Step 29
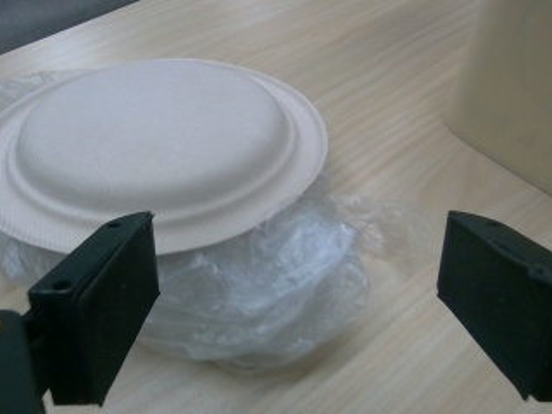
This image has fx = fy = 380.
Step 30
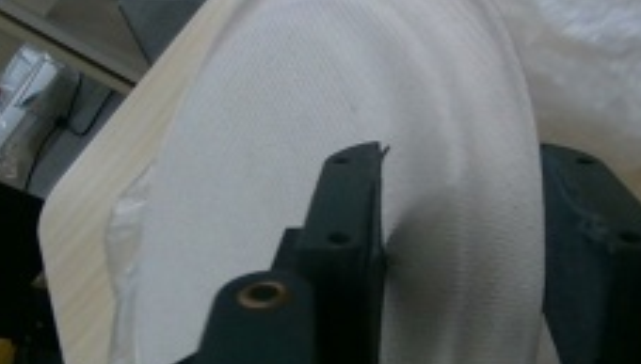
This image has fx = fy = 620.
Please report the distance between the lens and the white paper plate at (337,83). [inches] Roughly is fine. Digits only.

6

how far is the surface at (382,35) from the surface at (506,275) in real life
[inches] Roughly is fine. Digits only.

3

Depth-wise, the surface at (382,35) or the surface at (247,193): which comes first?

surface at (382,35)

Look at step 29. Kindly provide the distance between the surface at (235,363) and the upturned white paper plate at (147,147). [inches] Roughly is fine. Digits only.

4

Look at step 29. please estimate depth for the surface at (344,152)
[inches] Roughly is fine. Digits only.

9

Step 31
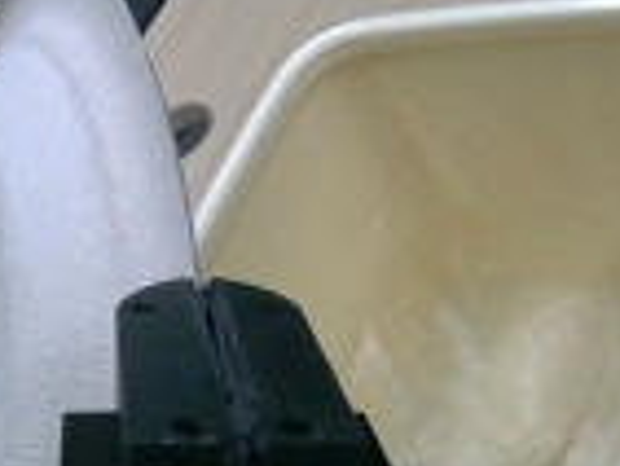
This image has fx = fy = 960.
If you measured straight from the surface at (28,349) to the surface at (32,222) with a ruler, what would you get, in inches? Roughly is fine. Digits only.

1

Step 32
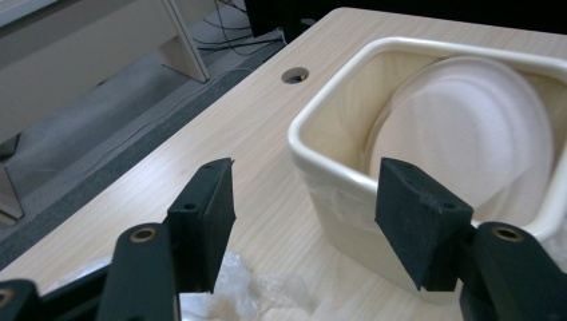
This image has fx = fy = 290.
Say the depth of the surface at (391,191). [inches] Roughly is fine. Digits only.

4

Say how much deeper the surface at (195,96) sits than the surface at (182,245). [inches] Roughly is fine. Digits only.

64

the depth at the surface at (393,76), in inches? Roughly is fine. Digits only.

11

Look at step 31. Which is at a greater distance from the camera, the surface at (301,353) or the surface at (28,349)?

surface at (28,349)

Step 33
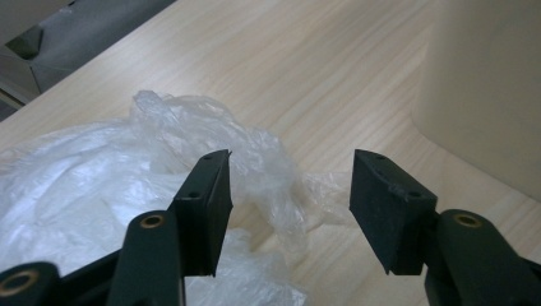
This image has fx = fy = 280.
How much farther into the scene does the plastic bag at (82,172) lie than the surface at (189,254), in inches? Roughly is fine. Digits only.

3

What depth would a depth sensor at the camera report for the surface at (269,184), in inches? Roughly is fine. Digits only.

6

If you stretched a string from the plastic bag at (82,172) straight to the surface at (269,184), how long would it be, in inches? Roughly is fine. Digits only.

4

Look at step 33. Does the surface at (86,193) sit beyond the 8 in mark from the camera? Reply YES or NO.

NO

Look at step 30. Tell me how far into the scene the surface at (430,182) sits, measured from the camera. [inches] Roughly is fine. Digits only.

4

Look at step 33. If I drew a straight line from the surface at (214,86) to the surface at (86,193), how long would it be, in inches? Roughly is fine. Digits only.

5

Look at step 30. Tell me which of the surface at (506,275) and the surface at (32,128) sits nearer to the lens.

surface at (506,275)

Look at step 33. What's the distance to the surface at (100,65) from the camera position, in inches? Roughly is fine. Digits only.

12

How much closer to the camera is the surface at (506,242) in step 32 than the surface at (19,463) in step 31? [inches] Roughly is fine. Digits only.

3

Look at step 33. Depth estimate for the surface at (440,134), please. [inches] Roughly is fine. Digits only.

6

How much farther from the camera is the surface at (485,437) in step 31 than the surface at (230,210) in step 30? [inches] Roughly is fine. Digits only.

7

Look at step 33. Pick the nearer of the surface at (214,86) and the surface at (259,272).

surface at (259,272)

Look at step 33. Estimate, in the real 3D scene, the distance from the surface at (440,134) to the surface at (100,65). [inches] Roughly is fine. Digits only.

13

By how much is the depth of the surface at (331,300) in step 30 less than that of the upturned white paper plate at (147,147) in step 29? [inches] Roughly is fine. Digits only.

3

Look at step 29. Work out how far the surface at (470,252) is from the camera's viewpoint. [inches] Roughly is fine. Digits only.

3

